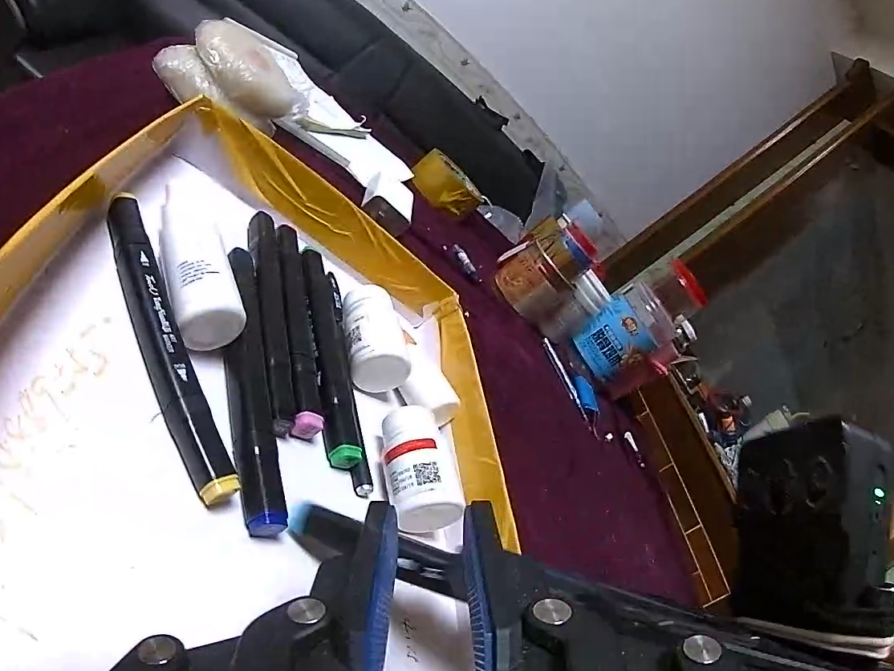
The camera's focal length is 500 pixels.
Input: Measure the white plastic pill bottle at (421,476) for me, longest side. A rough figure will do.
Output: About 0.06 metres
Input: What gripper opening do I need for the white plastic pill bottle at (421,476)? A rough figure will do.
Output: About 0.03 metres
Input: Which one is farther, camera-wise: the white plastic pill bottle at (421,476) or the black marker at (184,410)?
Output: The white plastic pill bottle
